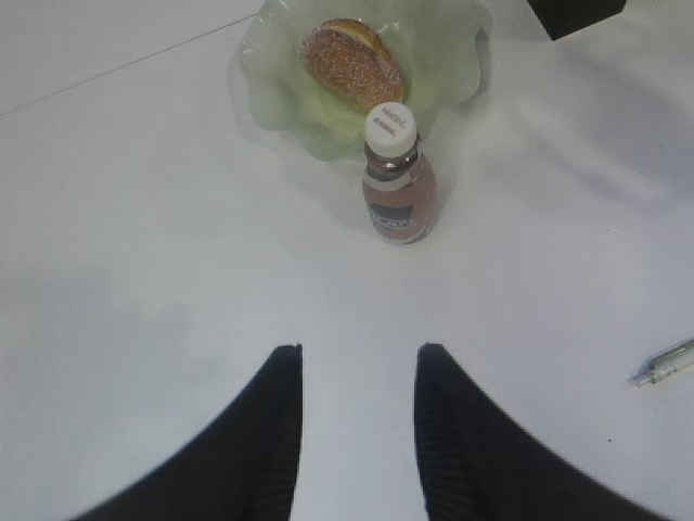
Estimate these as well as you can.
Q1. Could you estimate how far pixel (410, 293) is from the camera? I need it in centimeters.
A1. 45.8 cm.

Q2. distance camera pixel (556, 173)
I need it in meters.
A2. 0.469 m.

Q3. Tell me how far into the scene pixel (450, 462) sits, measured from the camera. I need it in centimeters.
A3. 8.8 cm.

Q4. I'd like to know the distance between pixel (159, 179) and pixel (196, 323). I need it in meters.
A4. 0.155 m.

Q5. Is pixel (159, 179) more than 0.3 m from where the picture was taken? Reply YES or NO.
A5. YES.

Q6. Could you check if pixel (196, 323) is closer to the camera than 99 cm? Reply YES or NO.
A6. YES.

